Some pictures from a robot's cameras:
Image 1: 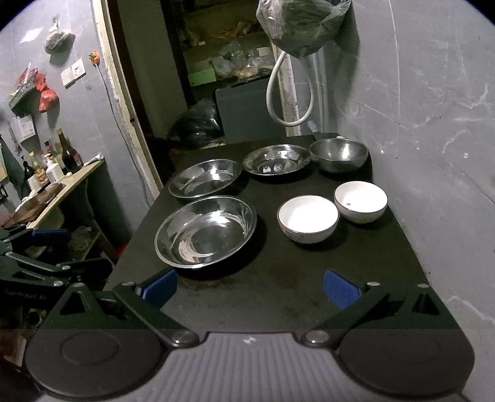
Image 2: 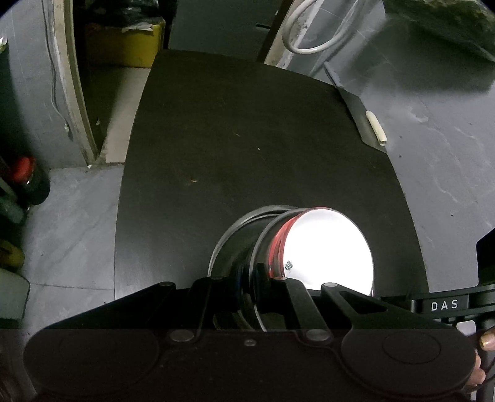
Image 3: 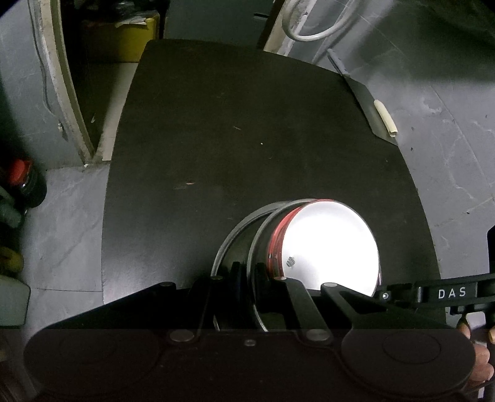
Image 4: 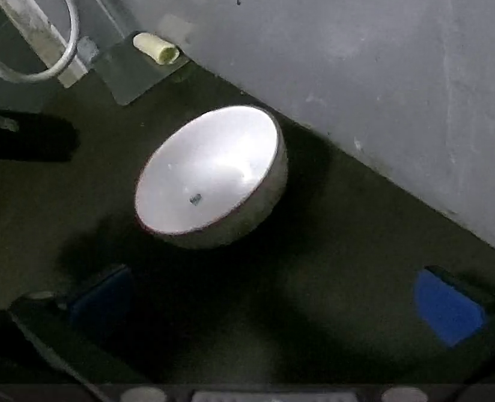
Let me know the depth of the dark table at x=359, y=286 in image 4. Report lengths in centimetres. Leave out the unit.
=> 17.3
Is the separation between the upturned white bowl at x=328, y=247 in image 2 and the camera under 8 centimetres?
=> no
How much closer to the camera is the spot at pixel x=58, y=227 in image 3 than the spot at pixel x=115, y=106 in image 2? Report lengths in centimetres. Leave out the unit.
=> 34.7
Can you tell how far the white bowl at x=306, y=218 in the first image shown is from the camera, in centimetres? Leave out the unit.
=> 33.3
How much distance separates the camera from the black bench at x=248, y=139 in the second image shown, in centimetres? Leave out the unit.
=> 31.3
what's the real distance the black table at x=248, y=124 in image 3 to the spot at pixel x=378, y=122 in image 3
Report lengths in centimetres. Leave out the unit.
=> 29.4
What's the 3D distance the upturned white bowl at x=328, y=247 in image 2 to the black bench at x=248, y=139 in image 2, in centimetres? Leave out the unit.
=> 19.9
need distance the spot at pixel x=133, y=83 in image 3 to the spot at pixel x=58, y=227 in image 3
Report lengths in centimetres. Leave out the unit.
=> 90.4
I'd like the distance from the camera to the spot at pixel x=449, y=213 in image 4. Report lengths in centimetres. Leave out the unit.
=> 17.2
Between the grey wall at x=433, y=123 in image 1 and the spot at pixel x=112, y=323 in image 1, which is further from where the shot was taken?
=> grey wall at x=433, y=123 in image 1
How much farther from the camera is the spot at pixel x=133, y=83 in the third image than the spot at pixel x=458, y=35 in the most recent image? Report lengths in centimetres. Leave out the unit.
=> 15.5
